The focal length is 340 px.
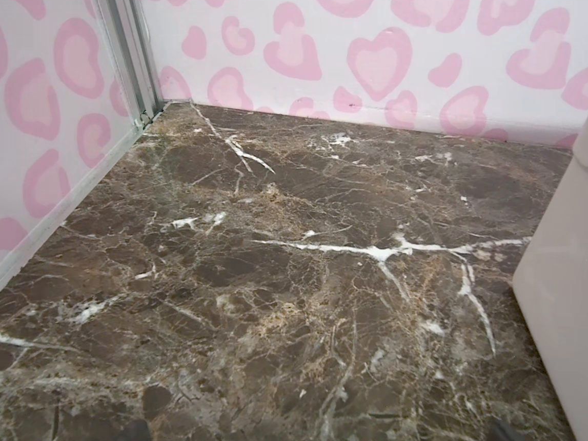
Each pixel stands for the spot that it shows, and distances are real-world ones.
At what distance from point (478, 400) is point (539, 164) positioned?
282mm

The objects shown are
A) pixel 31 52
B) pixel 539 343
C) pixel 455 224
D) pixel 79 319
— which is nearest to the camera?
pixel 539 343

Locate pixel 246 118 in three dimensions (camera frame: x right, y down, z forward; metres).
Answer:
(-0.055, -0.111, 0.419)

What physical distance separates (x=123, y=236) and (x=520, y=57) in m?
0.437

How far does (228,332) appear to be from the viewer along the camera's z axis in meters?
0.219

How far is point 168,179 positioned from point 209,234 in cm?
8.6

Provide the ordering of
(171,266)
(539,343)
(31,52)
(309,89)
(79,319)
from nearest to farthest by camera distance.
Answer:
1. (539,343)
2. (79,319)
3. (171,266)
4. (31,52)
5. (309,89)

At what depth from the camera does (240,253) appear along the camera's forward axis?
268 mm

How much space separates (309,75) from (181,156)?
18.4 centimetres

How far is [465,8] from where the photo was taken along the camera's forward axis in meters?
0.363

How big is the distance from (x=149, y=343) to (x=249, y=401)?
73 millimetres

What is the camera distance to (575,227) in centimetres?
17.4

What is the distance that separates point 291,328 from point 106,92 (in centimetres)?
36.0

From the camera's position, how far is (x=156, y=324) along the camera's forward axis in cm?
22.3

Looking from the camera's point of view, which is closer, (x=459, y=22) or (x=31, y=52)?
(x=31, y=52)

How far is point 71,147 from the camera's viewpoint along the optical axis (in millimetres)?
385

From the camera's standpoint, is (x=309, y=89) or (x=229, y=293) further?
(x=309, y=89)

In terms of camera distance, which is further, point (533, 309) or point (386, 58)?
point (386, 58)

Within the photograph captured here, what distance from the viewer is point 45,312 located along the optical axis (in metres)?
0.230

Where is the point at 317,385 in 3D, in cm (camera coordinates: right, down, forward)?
(1.4, 9.0, 19.3)

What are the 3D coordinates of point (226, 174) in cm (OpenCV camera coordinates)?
(-6.4, -4.0, 34.1)

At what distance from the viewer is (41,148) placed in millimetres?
351

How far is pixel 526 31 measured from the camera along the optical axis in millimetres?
363
